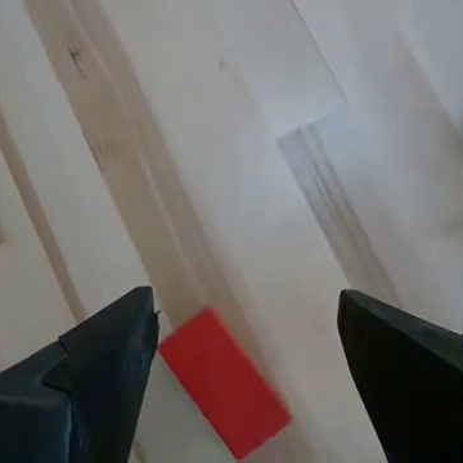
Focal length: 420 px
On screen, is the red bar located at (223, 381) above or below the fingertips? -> below
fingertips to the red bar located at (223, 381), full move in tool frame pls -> left: 0.5 centimetres; down: 6.6 centimetres; forward: 4.9 centimetres
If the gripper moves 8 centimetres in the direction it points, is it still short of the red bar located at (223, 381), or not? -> no
